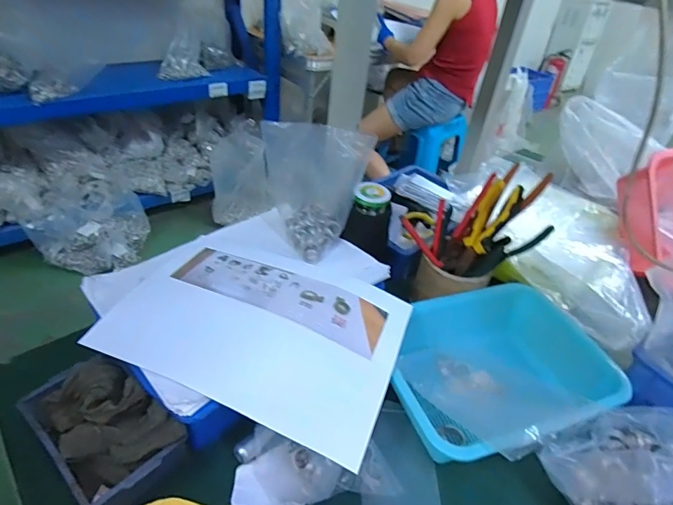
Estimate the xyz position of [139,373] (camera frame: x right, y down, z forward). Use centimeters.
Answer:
(-18.9, 11.6, 41.6)

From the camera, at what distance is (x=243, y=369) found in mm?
426

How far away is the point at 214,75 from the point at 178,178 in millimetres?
455

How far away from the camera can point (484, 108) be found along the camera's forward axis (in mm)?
726

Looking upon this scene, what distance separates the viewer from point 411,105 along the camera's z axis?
1862mm

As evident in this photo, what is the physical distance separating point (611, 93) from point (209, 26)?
1.491 m

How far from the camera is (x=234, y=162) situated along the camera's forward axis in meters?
1.769

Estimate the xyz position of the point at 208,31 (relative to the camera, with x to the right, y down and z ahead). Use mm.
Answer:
(-510, -879, 1723)

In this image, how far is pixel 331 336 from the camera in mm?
469

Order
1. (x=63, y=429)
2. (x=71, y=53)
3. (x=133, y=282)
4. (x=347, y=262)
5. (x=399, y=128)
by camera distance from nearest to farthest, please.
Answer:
(x=63, y=429) < (x=133, y=282) < (x=347, y=262) < (x=71, y=53) < (x=399, y=128)

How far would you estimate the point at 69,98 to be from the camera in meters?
1.469

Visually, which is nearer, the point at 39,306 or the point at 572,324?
the point at 572,324

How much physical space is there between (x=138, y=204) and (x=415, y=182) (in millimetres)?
1339

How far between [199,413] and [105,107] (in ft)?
5.335

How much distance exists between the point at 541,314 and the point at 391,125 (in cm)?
147.0

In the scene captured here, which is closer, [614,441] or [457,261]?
[614,441]

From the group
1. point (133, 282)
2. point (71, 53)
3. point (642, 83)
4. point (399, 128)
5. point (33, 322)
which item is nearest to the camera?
point (133, 282)

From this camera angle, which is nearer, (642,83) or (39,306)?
(642,83)

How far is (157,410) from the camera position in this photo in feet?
1.340

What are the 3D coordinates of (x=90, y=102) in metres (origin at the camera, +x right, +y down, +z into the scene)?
(-0.881, -0.538, 1.556)

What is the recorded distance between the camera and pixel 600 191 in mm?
812

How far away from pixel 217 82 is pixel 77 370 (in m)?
1.580

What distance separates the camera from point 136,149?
1.807 m
